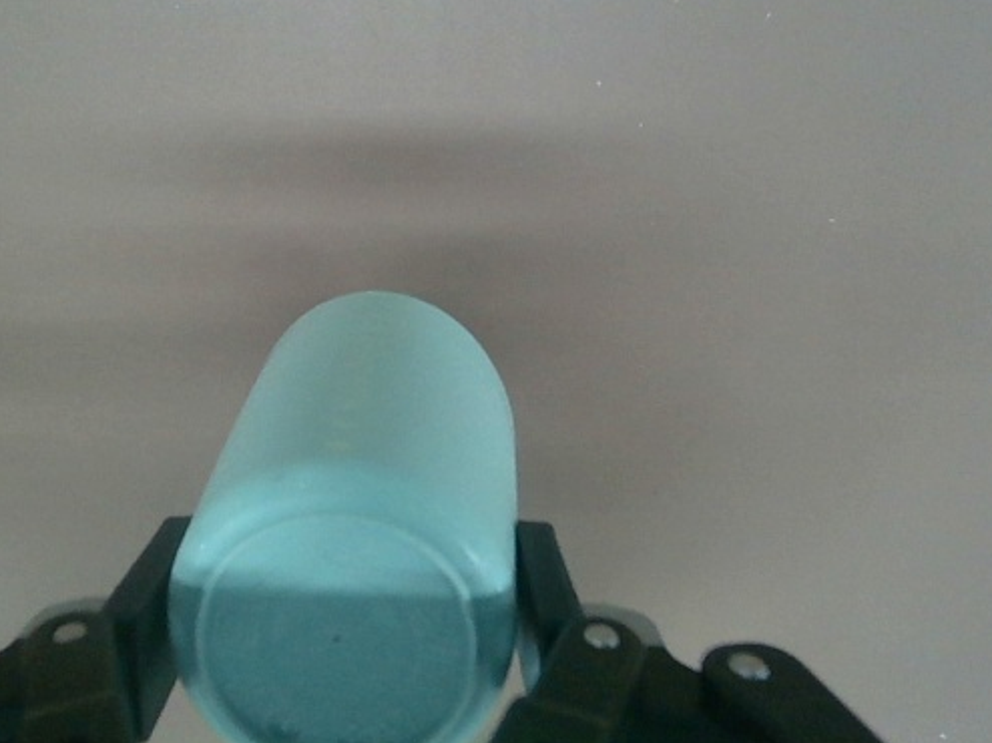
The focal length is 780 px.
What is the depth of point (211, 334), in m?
0.44
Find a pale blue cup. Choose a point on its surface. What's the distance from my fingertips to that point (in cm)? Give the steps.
Where the fingertips would meet: at (363, 557), depth: about 16.4 cm
Pale blue cup: at (344, 603), depth: about 11.7 cm
Forward = object depth - fingertip depth = 11.7 - 16.4 = -4.7 cm
Right of the fingertips: about 0.0 cm
Down from the fingertips: about -1.0 cm
Total distance = sqrt(forward^2 + right^2 + down^2) = sqrt((-4.7)^2 + 0.0^2 + (-1.0)^2) = 4.8 cm
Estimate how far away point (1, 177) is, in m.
0.41
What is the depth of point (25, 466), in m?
0.47
